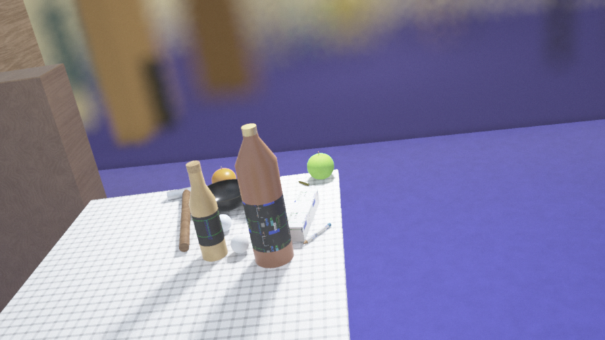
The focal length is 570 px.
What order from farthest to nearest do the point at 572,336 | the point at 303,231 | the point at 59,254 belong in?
the point at 572,336, the point at 59,254, the point at 303,231

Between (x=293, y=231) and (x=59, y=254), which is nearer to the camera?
(x=293, y=231)

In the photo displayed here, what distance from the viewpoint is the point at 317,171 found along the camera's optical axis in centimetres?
156.9

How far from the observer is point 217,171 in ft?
5.273

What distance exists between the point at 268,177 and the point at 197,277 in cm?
28.6

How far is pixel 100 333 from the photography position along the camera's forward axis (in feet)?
3.652

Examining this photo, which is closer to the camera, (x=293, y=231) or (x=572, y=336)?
(x=293, y=231)

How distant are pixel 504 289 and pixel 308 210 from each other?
1.402 meters

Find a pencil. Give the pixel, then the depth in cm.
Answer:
(317, 233), 132.3 cm

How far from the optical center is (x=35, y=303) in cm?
124.5

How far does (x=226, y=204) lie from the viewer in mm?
1465

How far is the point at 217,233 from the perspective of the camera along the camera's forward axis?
4.185 feet

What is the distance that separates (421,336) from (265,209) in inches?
51.87

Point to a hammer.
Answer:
(183, 216)

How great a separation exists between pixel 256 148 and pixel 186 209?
44.4 cm

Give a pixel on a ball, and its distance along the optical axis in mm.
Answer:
(240, 243), 1284 mm

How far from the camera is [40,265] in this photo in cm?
139.8

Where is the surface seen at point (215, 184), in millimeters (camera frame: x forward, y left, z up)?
(1577, 239, -40)

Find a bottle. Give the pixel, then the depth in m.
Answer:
[263,201], 1.168 m

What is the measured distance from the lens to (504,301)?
2348 millimetres

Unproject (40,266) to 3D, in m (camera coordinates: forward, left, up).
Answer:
(1.395, 0.638, -0.235)
